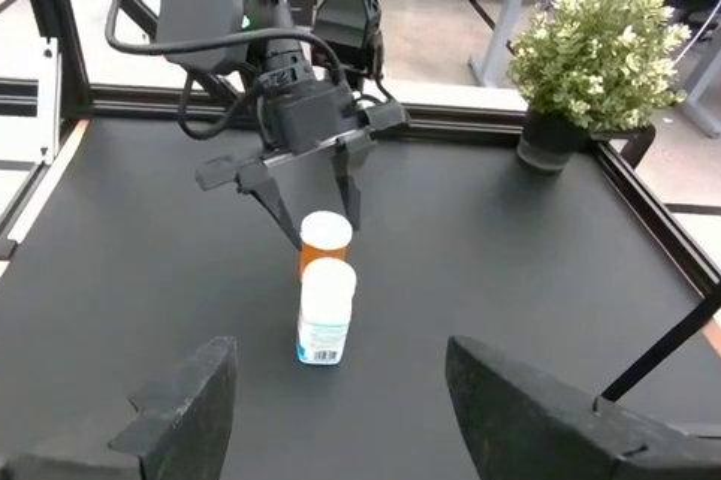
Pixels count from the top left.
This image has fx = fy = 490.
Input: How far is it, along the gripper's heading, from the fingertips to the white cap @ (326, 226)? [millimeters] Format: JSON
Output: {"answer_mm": 323}
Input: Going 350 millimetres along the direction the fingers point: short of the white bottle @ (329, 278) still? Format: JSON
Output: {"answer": false}
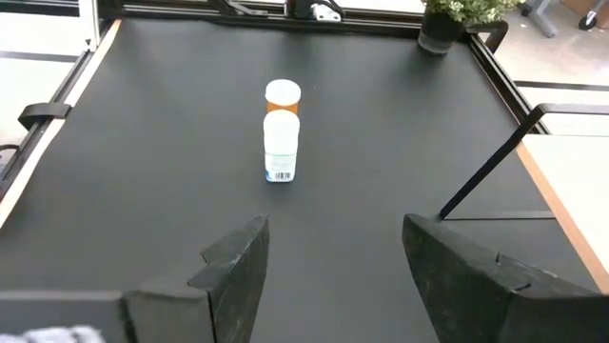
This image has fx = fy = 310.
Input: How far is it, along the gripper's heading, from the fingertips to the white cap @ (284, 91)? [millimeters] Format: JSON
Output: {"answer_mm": 318}
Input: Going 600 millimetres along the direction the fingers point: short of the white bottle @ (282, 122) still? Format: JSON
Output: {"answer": false}
